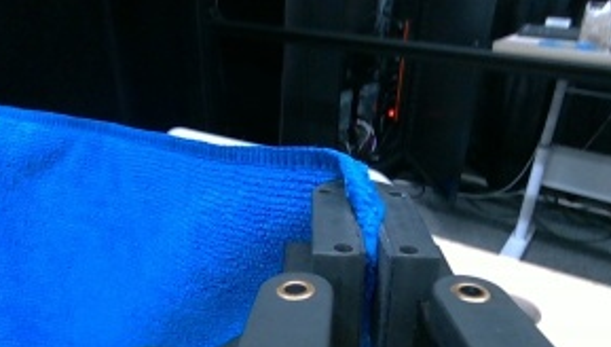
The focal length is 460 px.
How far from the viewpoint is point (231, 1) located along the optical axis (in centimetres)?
152.0

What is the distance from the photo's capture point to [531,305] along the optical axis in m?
0.422

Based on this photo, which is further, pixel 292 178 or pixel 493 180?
pixel 493 180

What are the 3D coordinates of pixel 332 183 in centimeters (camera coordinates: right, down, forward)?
(0.8, 0.3, 12.8)

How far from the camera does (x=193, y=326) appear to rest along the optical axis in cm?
16.9

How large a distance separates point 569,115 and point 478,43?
0.604 metres

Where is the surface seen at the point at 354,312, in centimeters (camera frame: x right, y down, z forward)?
(0.9, 2.5, 8.0)

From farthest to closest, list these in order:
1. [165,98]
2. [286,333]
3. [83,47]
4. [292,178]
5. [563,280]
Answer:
[165,98], [83,47], [563,280], [292,178], [286,333]

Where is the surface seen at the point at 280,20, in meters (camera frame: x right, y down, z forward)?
(-0.079, -0.482, 1.487)

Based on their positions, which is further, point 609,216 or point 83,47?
point 609,216

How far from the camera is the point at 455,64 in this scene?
1.047 metres

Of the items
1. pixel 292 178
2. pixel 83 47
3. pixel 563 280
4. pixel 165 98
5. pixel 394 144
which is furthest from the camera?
pixel 394 144

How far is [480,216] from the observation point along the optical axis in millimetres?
1843

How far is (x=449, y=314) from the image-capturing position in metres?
0.064

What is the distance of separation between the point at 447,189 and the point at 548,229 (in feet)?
1.529

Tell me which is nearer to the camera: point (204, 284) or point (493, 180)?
point (204, 284)

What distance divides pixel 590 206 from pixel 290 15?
1.433 metres

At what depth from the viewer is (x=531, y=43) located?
1.157m

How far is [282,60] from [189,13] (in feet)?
1.076

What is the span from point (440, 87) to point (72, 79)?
123.7 cm

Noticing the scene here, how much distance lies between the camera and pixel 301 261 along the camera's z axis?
0.290 ft

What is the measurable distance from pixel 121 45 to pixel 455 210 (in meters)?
1.374

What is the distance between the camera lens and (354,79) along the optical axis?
1.948 meters
